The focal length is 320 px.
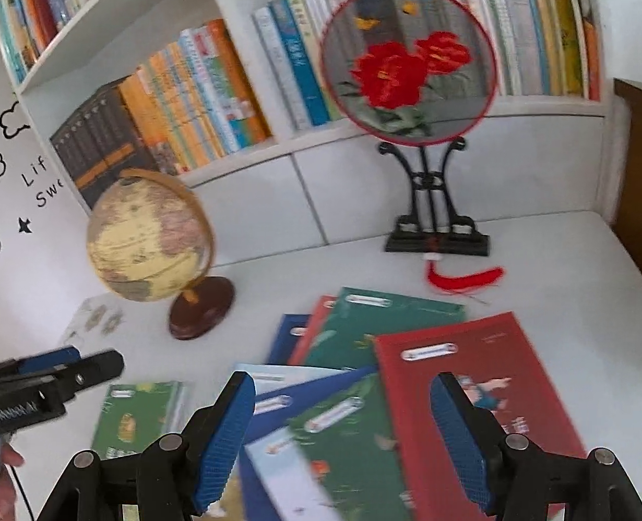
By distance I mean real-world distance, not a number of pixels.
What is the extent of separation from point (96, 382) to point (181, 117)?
18.31 inches

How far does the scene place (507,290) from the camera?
35.4cm

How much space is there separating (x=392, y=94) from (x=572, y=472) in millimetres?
382

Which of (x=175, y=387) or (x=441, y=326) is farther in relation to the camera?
(x=175, y=387)

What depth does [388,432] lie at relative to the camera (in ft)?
0.819

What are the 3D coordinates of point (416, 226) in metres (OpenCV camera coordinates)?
(0.137, -0.051, 0.451)

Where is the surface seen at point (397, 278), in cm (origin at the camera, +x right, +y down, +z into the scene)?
(10.5, 2.4, 43.3)

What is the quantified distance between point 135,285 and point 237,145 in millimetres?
275

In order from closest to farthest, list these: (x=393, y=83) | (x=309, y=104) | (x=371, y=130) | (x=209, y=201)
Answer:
(x=393, y=83) → (x=371, y=130) → (x=309, y=104) → (x=209, y=201)

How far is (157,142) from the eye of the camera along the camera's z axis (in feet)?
1.669

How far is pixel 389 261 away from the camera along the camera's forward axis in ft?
1.532

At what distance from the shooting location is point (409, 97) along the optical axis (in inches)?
13.01

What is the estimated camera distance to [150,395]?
39.4cm

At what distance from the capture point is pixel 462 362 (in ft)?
0.945

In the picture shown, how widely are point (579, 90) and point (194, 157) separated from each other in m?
0.649

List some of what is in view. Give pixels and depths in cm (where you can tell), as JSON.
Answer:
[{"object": "green book", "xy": [362, 457], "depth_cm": 23.7}, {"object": "red book", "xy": [472, 394]}]

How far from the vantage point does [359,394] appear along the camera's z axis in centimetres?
28.3

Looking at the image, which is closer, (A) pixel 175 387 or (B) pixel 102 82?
(A) pixel 175 387
